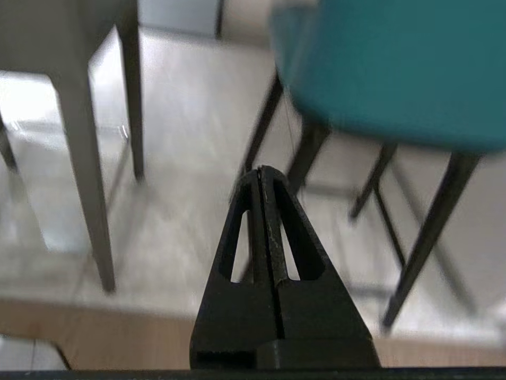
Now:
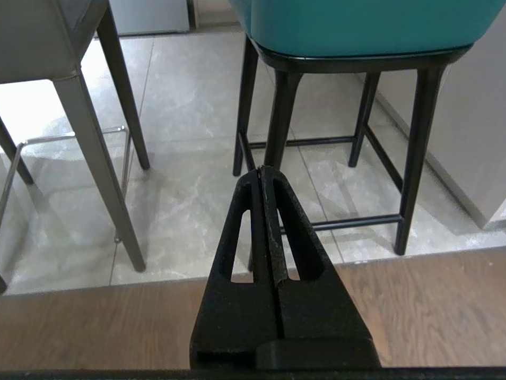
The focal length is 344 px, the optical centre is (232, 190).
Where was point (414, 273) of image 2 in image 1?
[397, 353]
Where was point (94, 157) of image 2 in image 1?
[84, 171]
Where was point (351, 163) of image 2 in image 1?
[352, 218]
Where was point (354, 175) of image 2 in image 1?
[352, 233]
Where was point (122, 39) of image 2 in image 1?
[142, 31]
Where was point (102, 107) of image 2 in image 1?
[107, 99]
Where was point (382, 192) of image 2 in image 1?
[379, 259]
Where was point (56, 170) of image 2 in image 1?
[42, 157]
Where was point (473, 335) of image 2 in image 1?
out of view
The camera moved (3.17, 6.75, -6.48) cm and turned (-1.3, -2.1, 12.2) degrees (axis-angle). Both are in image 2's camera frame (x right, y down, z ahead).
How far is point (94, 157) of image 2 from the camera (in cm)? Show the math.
In image 1: (84, 171)
Lens distortion: small
Corrected for the turn = (84, 171) rotated by (1.3, 2.1, -12.2) degrees = (97, 194)
Parallax in y = 194 - 157 = 37 px
Pixels from centre = 194 - 190 = 4 px
Depth = (focal length * move down - pixels from centre * move ahead) / parallax = (344 * 6.75 - 4 * (-6.48)) / 37 = (2322 - (-25.92)) / 37 = 2347.92 / 37 = 63.5 cm
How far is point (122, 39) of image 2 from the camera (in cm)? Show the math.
In image 1: (142, 31)
Lens distortion: small
Corrected for the turn = (142, 31) rotated by (1.3, 2.1, -12.2) degrees = (122, 45)
Parallax in y = 45 - 39 = 6 px, too small to triangulate
Depth ~ 206.1 cm
